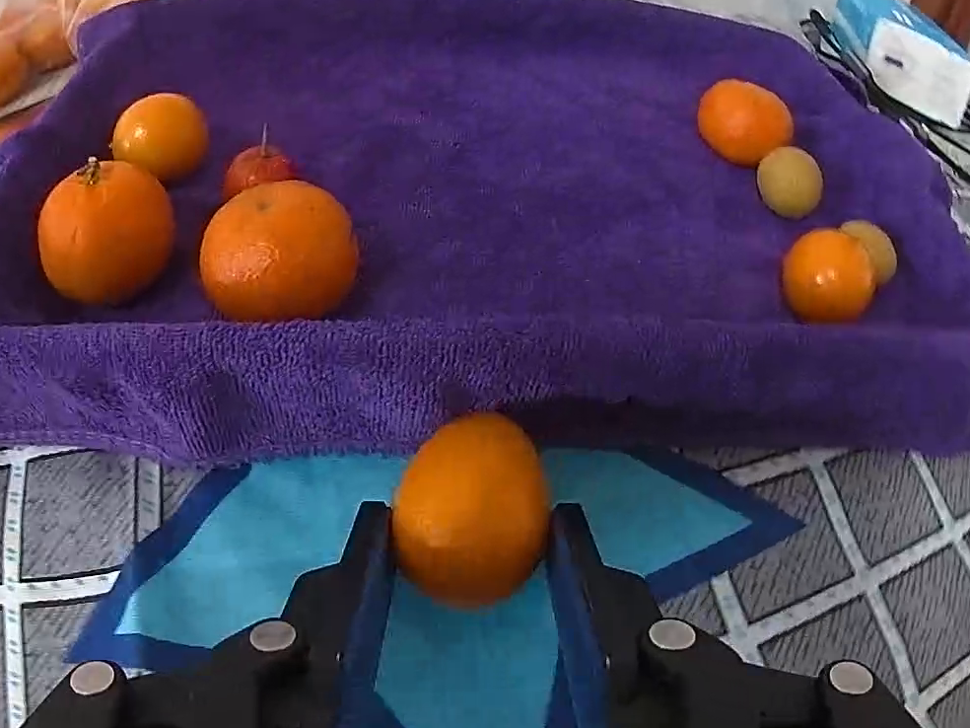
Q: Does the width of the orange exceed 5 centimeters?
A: nope
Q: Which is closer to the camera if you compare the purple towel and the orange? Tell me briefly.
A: Should be the orange.
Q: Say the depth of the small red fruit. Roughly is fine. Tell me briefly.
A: About 17 centimeters.
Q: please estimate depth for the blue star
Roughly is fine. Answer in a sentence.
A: Its depth is about 11 centimeters.
